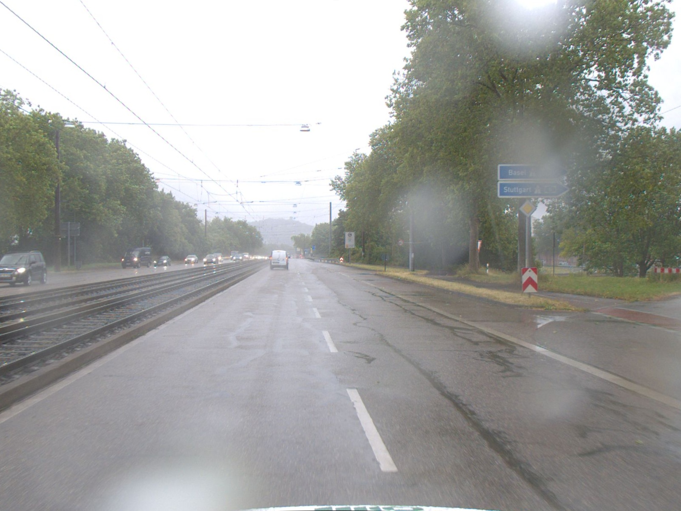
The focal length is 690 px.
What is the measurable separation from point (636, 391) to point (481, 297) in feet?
55.5

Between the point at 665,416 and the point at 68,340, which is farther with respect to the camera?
the point at 68,340

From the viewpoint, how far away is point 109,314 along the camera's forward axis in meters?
19.5

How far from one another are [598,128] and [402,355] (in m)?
27.3

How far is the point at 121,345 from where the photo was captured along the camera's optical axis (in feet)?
36.7

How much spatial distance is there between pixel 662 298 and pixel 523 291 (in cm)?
790

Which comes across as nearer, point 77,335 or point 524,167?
point 77,335

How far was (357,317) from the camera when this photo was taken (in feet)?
56.1

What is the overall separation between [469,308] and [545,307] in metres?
2.31

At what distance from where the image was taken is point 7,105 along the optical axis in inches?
1874

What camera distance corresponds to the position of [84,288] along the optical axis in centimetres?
3078

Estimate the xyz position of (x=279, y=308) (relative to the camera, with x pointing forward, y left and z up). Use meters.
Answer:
(19.86, 1.76, -1.45)

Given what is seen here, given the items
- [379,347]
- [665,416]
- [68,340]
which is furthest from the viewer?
[68,340]

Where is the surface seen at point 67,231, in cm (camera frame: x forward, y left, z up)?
(6216, 2483, 206)

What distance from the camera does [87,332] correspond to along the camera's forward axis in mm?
14998

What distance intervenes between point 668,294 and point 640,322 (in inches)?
567

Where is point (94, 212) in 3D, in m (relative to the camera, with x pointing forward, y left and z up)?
(75.47, 27.11, 4.51)

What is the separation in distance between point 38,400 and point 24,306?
52.0ft

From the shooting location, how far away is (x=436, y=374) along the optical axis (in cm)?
897

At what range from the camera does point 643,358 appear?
1074 centimetres

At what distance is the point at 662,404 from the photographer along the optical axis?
740 centimetres

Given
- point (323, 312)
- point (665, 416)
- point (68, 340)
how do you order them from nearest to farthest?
point (665, 416) → point (68, 340) → point (323, 312)

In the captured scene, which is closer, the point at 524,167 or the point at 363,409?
the point at 363,409
